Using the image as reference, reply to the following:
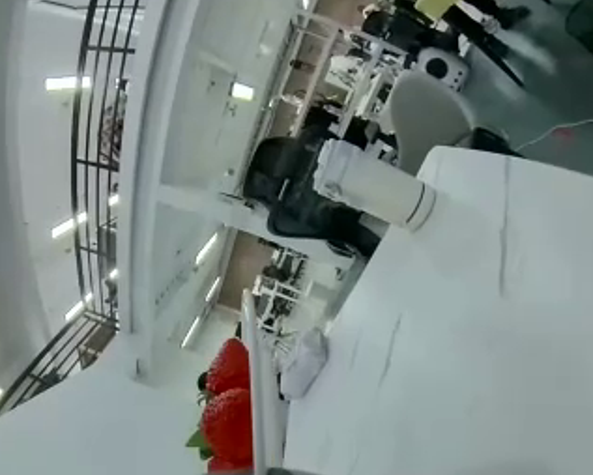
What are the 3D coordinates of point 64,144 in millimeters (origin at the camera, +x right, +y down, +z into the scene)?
(-4450, -2182, 4783)

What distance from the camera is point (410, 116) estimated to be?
951mm

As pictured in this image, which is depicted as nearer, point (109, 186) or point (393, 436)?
point (393, 436)

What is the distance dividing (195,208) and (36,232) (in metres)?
4.15

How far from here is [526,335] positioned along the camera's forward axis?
0.19 m

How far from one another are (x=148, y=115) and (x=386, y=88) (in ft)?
9.78

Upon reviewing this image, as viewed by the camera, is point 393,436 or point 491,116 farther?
point 491,116

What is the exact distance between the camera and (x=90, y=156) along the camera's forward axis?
131.77 inches

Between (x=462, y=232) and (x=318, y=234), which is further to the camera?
(x=318, y=234)

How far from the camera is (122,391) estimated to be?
5.593ft

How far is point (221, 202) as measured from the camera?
10.137ft

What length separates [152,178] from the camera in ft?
9.97

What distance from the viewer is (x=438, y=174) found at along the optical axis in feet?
1.58

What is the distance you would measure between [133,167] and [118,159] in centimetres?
51.4

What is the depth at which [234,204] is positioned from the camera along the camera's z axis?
10.123 ft

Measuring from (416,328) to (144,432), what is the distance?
6.719 feet

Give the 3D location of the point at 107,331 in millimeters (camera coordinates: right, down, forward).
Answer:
(-3335, 1481, 4125)

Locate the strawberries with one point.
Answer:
[229, 404]
